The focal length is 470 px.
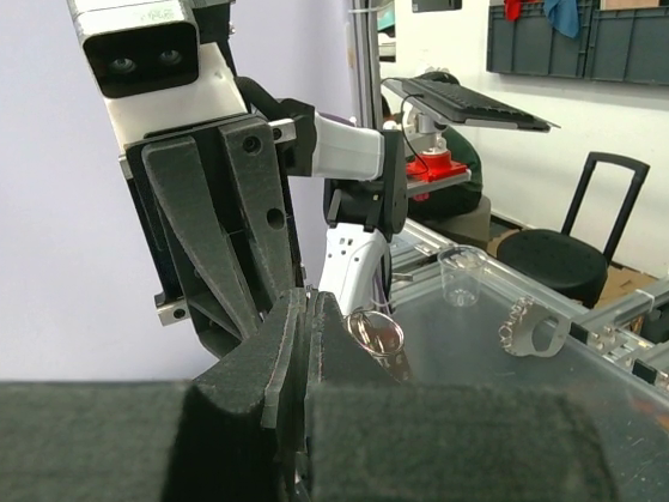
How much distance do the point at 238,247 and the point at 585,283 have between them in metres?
1.25

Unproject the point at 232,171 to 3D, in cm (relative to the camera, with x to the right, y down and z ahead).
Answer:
(-4.3, -3.4, 19.8)

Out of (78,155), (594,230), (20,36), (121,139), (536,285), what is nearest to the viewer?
(121,139)

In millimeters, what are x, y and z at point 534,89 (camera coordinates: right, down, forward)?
(1047, -847, 2436)

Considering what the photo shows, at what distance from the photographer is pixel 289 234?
208mm

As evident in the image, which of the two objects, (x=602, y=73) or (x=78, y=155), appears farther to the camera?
(x=602, y=73)

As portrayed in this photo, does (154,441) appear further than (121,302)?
No

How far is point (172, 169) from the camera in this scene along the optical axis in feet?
0.61

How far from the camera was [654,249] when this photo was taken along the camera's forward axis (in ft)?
7.03

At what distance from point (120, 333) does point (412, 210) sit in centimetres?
175.9

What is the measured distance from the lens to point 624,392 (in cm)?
67.4

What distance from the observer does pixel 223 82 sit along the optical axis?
20.5cm

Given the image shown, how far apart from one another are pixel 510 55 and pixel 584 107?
486 mm

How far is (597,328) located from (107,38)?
819mm

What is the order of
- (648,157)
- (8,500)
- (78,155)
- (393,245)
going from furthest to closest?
1. (648,157)
2. (393,245)
3. (78,155)
4. (8,500)

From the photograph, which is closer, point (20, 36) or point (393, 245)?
point (20, 36)

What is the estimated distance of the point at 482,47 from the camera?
8.600 ft

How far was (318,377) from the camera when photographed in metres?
0.08

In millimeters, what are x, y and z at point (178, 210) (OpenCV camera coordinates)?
(-64, -17, 191)

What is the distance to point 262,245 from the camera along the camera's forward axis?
19.8cm

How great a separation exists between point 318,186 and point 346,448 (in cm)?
76.3

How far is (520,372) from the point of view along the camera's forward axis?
0.72 metres

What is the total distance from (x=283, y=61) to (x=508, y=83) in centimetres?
225.3
